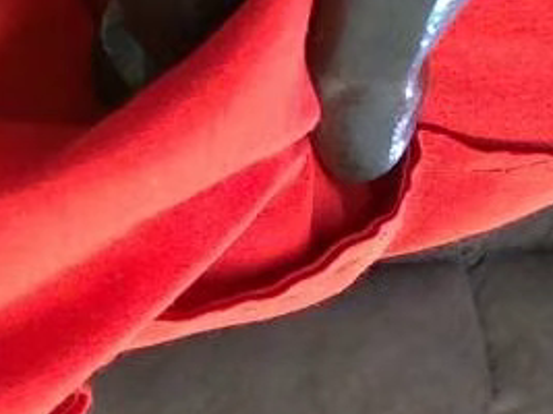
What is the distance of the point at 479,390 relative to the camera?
28.68 inches

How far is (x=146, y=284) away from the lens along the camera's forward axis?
2.72 inches

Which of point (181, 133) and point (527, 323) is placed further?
point (527, 323)

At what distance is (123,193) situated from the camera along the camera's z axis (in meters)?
0.062

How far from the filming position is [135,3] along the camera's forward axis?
0.062m

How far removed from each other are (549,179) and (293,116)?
0.058 meters

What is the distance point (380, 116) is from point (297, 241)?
0.071ft

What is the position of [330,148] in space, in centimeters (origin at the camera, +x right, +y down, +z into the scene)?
(0.5, -0.6, 8.1)

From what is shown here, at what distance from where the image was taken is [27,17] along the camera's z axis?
75 millimetres

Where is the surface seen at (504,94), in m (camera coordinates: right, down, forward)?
(0.030, -0.015, 0.108)

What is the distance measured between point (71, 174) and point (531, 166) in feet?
0.234

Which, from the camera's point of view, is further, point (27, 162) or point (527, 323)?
point (527, 323)

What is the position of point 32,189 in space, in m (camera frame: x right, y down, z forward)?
(-0.018, -0.001, 0.061)

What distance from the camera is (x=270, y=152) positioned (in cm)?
7.0

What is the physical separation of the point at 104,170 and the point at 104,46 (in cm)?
1.7

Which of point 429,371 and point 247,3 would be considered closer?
point 247,3

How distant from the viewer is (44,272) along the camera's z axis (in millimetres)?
67

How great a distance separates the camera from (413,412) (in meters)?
0.696

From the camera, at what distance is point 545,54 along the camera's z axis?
0.356ft

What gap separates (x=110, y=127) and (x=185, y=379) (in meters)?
0.599

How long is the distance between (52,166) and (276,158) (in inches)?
0.85
